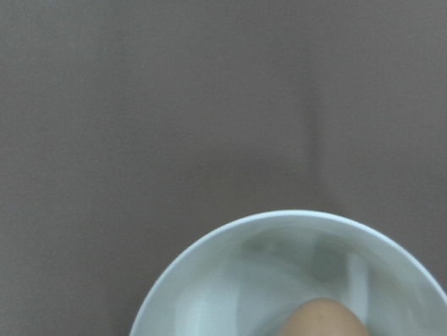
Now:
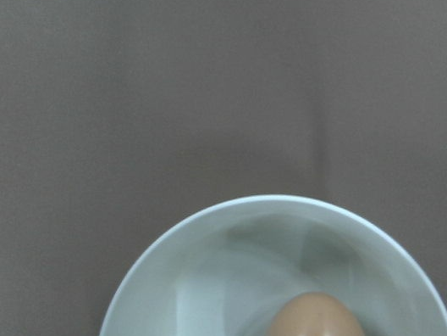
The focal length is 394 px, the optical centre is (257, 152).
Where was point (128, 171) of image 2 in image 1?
[144, 183]
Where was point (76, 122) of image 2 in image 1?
[95, 136]
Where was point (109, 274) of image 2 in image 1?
[128, 281]
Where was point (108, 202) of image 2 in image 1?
[126, 212]
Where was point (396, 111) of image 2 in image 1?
[401, 123]
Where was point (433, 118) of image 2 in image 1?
[436, 129]
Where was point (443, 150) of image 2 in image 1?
[446, 160]
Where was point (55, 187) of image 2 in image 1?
[75, 199]
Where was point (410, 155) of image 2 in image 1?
[415, 165]
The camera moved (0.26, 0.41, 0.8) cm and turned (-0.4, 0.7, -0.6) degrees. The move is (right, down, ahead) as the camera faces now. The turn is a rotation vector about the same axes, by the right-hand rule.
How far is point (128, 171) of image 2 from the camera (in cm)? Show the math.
In image 1: (144, 183)
Lens distortion: small
Without the rotation = (144, 183) rotated by (0.4, -0.7, 0.6) degrees = (139, 179)
Disparity in x = 139 - 128 = 11 px
Pixels from centre = 139 - 257 = -118 px
Depth = (focal length * move right - pixels from centre * move ahead) / disparity = (394 * 0.26 - (-118) * 0.8) / 11 = (102.44 - (-94.4)) / 11 = 196.84 / 11 = 17.9 cm
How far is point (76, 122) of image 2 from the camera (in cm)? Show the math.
In image 1: (95, 136)
Lens distortion: small
Without the rotation = (95, 136) rotated by (0.4, -0.7, 0.6) degrees = (89, 131)
Disparity in x = 89 - 76 = 13 px
Pixels from centre = 89 - 257 = -168 px
Depth = (focal length * move right - pixels from centre * move ahead) / disparity = (394 * 0.26 - (-168) * 0.8) / 13 = (102.44 - (-134.4)) / 13 = 236.84 / 13 = 18.2 cm
